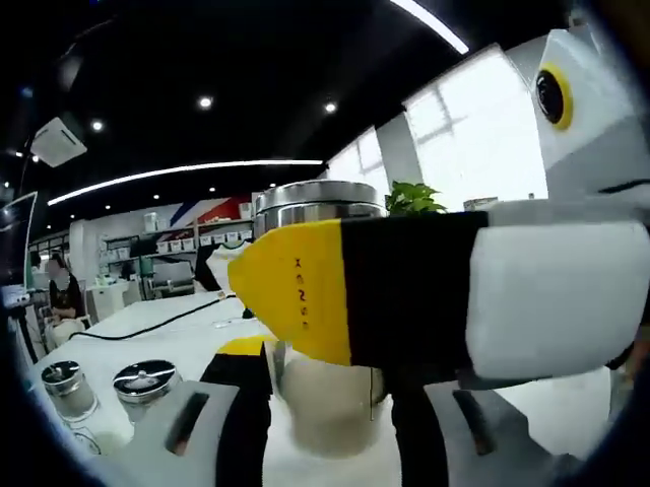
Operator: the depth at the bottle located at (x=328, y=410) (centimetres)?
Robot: 7.2 centimetres.
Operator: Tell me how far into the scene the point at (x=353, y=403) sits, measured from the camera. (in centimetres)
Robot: 7.3 centimetres.
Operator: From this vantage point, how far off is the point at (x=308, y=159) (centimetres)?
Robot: 411.9 centimetres.
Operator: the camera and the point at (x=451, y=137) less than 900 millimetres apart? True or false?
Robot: False.
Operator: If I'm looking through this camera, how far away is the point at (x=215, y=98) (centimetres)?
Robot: 202.8 centimetres.
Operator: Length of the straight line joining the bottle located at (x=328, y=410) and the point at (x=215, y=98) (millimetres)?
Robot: 3142 millimetres.
